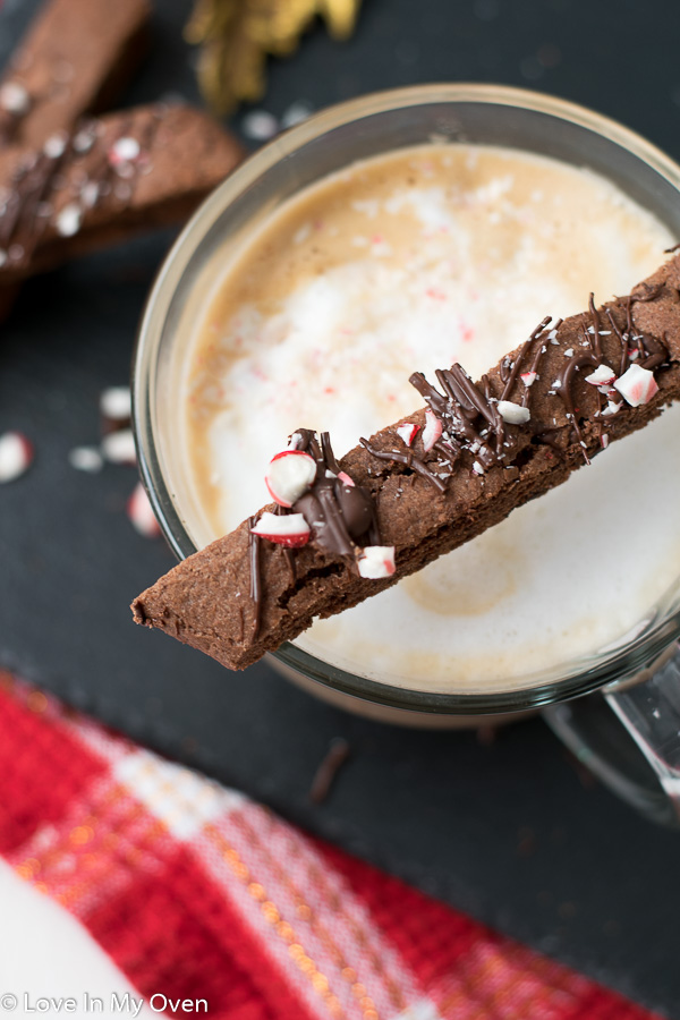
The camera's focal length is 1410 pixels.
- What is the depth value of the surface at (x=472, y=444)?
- 22.6cm
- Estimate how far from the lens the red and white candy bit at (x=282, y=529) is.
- 22.2cm
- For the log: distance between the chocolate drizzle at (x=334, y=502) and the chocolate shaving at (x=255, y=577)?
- 1.7cm
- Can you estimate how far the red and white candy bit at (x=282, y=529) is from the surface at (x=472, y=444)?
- 3.3cm
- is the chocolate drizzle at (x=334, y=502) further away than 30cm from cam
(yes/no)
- no
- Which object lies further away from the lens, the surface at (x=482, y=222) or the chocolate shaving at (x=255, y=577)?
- the surface at (x=482, y=222)
